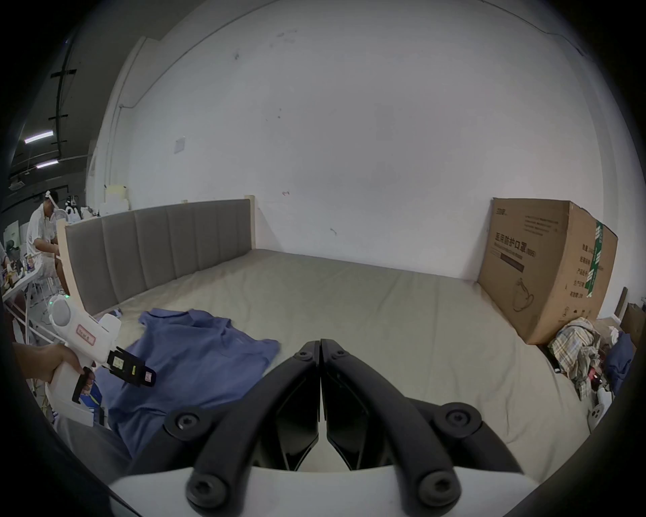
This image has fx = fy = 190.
Based on this photo, what's the distance between point (x=201, y=190) and point (x=257, y=260)?
(a) 40 inches (b) 71 inches
a
depth from camera for point (x=244, y=152)
(a) 24 inches (b) 6 inches (c) 47 inches (d) 12 inches
c
Determine whether point (x=175, y=335) is positioned farther from the camera than point (x=300, y=358).
(a) Yes (b) No
a
Where along the depth axis is point (x=201, y=190), counting from the camera?
(a) 57 inches (b) 114 inches
a
How far off is point (x=447, y=313) from whoever took this picture?
(a) 6 inches (b) 23 inches (c) 12 inches (d) 45 inches
b
